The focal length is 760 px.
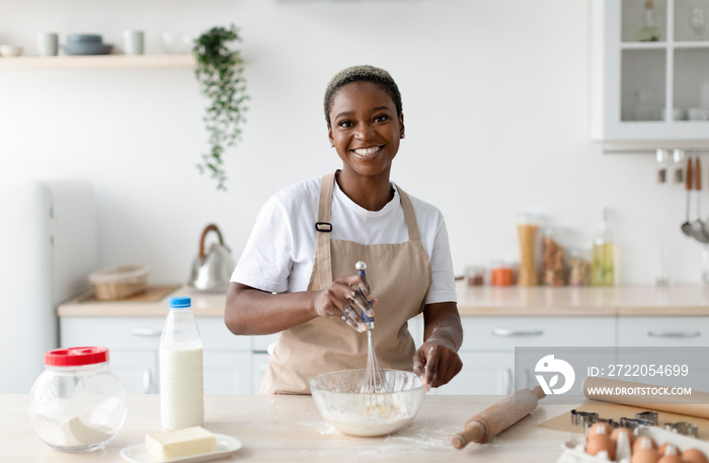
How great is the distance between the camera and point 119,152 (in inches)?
131

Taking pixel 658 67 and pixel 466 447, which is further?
pixel 658 67

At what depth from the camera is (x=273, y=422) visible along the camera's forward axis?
1414mm

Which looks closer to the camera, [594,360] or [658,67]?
[594,360]

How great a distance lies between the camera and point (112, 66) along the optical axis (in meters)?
3.12

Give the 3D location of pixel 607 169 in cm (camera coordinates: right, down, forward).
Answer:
(109, -27, 329)

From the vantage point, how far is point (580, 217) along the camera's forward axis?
3.30m

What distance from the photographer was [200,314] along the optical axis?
277 centimetres

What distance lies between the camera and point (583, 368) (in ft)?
6.39

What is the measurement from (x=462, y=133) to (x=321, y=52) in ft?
2.30

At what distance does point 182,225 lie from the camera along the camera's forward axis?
3361 mm

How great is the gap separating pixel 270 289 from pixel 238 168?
169cm

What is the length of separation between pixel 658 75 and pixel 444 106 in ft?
2.84

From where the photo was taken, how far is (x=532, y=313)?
2.74m

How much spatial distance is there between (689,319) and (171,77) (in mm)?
2303

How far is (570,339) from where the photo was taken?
108 inches

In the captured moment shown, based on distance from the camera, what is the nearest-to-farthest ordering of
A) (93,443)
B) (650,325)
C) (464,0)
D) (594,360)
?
1. (93,443)
2. (594,360)
3. (650,325)
4. (464,0)

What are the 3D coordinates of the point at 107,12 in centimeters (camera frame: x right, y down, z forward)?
(-106, -94, 329)

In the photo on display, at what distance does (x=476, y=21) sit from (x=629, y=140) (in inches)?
32.0

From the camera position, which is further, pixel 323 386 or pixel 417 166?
pixel 417 166

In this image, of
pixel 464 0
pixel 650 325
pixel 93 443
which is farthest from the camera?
pixel 464 0

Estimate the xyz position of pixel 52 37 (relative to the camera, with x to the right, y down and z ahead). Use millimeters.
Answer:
(-1257, -805, 3166)

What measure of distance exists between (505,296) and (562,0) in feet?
4.22
